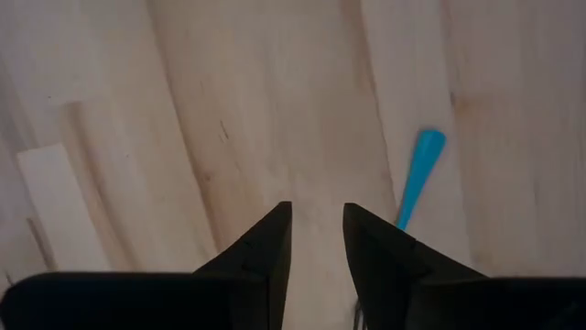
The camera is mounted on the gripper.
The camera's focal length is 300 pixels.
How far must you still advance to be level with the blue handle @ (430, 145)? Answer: approx. 9.9 cm
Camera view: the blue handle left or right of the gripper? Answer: right
